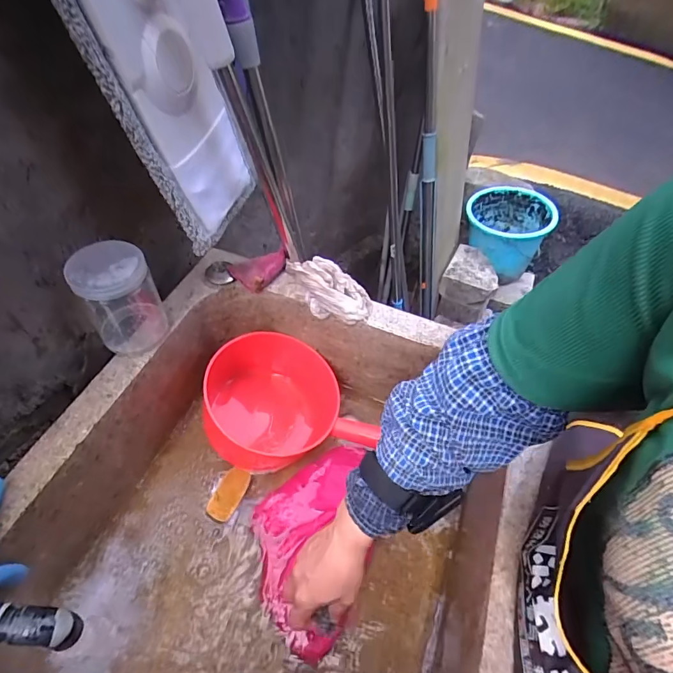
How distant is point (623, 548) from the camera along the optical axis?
19.4 cm

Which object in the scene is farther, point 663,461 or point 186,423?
point 186,423

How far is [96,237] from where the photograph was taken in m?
0.503

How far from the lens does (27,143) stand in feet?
1.273

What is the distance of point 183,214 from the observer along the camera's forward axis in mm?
477

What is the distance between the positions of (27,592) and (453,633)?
493 mm

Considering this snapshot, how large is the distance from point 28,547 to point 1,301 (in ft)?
0.879

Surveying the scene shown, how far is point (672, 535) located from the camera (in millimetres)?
175

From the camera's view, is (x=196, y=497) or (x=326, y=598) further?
(x=196, y=497)

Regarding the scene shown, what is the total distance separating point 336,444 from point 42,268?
0.458 m

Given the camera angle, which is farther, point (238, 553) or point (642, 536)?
point (238, 553)

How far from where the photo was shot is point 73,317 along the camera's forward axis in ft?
1.695

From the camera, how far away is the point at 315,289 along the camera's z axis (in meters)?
0.602

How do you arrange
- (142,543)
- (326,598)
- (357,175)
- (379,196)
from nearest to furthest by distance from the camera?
(326,598), (142,543), (357,175), (379,196)

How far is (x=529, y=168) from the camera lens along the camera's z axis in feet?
7.534

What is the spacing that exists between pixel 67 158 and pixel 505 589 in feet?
1.995

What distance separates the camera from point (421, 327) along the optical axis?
61.6 centimetres

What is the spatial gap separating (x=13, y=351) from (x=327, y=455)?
0.432 meters

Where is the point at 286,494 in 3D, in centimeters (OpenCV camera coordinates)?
(-7.5, 23.6, 63.4)

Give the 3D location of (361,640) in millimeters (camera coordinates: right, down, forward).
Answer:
(31, 383, 534)

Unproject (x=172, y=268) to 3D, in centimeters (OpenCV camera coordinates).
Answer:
(-25.7, -10.7, 66.7)

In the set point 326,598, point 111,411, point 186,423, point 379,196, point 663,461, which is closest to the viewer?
point 663,461

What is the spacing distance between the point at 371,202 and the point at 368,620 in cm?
114.6
